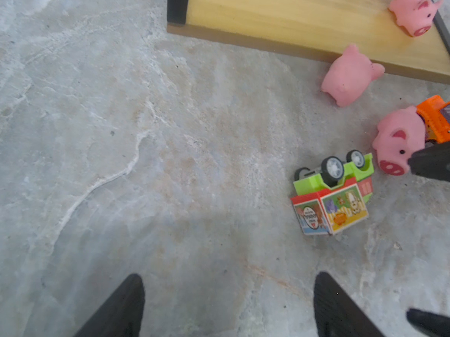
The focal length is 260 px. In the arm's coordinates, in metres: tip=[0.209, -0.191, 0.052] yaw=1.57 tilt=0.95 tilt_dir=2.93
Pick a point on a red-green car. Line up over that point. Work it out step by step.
Red-green car: at (332, 198)
Where the gripper would land: (203, 283)
Offset right in the picture ≈ 0.065 m
Offset up in the picture ≈ 0.038 m
Picture right, in the arm's axes = (cos(yaw), sin(yaw)) = (cos(1.57), sin(1.57)) = (0.001, 1.000)
Picture up, in the arm's axes = (-sin(yaw), cos(yaw)) = (-1.000, 0.001)
Move = offset right × picture right + offset up × picture up = 0.065 × (0.001, 1.000) + 0.038 × (-1.000, 0.001) = (-0.038, 0.065) m
New position = tip + move = (0.209, -0.191) + (-0.038, 0.065) = (0.171, -0.126) m
Distance to move = √((-0.038)² + 0.065²) = 0.075 m
Already lined up (within 0.02 m)? 0.075 ≥ 0.02, so no
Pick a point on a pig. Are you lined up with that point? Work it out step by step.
Pig: at (394, 143)
Where the gripper would land: (203, 283)
Offset right in the picture ≈ 0.130 m
Offset up in the picture ≈ 0.080 m
Picture right, in the arm's axes = (cos(yaw), sin(yaw)) = (cos(1.57), sin(1.57)) = (0.001, 1.000)
Picture up, in the arm's axes = (-sin(yaw), cos(yaw)) = (-1.000, 0.001)
Move = offset right × picture right + offset up × picture up = 0.130 × (0.001, 1.000) + 0.080 × (-1.000, 0.001) = (-0.080, 0.130) m
New position = tip + move = (0.209, -0.191) + (-0.080, 0.130) = (0.129, -0.061) m
Distance to move = √((-0.080)² + 0.130²) = 0.153 m
Lined up (within 0.02 m)? 0.153 ≥ 0.02, so no
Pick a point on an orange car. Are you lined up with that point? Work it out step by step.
Orange car: at (442, 118)
Where the gripper would land: (203, 283)
Offset right in the picture ≈ 0.182 m
Offset up in the picture ≈ 0.105 m
Picture right, in the arm's axes = (cos(yaw), sin(yaw)) = (cos(1.57), sin(1.57)) = (0.001, 1.000)
Picture up, in the arm's axes = (-sin(yaw), cos(yaw)) = (-1.000, 0.001)
Move = offset right × picture right + offset up × picture up = 0.182 × (0.001, 1.000) + 0.105 × (-1.000, 0.001) = (-0.105, 0.182) m
New position = tip + move = (0.209, -0.191) + (-0.105, 0.182) = (0.104, -0.009) m
Distance to move = √((-0.105)² + 0.182²) = 0.210 m
Lined up (within 0.02 m)? 0.210 ≥ 0.02, so no
